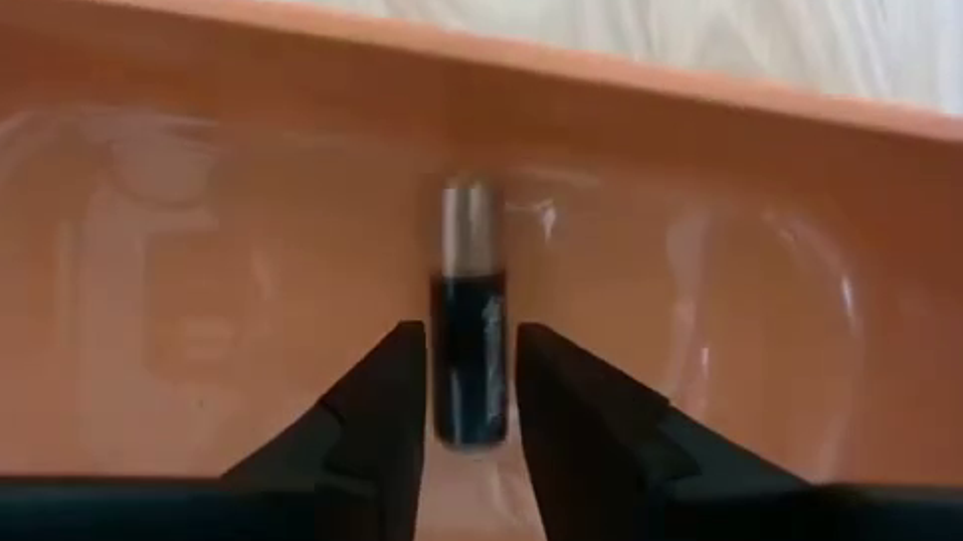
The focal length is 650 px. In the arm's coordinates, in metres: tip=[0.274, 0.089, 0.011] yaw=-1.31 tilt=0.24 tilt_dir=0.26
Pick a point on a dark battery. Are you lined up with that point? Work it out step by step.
Dark battery: at (468, 301)
Going straight down, the gripper lands at: (470, 328)
Offset right in the image ≈ 0.000 m
Offset up in the image ≈ 0.005 m
Image right, in the arm's axes = (cos(yaw), sin(yaw)) = (cos(-1.31), sin(-1.31)) = (0.258, -0.966)
Image up, in the arm's axes = (-sin(yaw), cos(yaw)) = (0.966, 0.258)
Move = offset right * image right + offset up * image up = 0.000 * (0.258, -0.966) + 0.005 * (0.966, 0.258) = (0.005, 0.001) m
New position = tip + move = (0.274, 0.089) + (0.005, 0.001) = (0.279, 0.090) m
Distance to move = sqrt(0.005^2 + 0.001^2) = 0.005 m
Lined up (within 0.02 m)? 0.005 < 0.02, so yes
